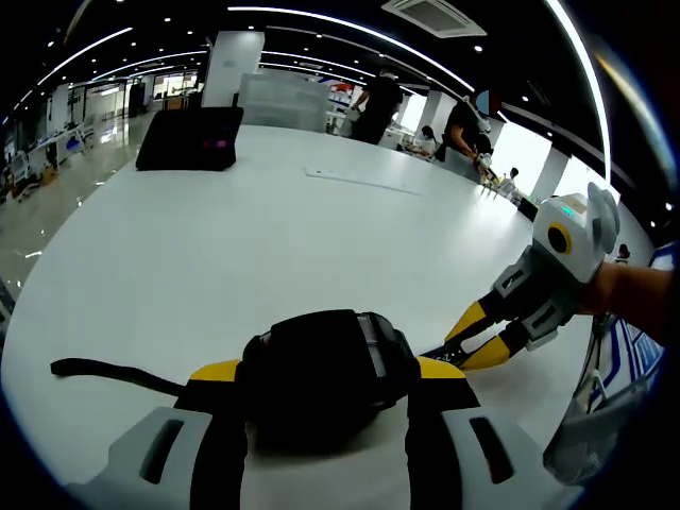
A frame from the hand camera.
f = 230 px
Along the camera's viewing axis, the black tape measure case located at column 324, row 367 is 7.9 centimetres out.
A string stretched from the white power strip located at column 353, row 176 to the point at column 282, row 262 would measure 35.3 centimetres.
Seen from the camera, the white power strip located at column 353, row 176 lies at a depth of 50.9 centimetres.
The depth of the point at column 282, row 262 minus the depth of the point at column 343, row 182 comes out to -23.2 centimetres.
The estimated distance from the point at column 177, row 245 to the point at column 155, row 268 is 4.1 centimetres.
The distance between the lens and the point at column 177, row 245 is 21.0 centimetres.
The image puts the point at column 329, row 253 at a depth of 26.6 centimetres.
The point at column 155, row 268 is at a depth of 17.8 centimetres.
